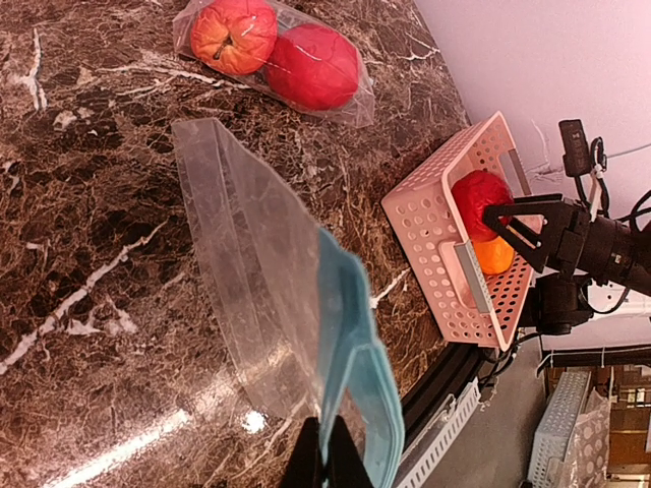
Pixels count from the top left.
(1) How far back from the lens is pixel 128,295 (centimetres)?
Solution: About 18.9 centimetres from the camera.
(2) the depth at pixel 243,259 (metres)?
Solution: About 0.245 metres from the camera.
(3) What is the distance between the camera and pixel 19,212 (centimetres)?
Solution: Pixel 19,212 sits about 15.1 centimetres away.
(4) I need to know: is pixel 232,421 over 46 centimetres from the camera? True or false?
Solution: false
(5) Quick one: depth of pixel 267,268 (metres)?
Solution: Maybe 0.255 metres.
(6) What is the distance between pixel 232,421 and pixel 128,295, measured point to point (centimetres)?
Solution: 11.1 centimetres or so.
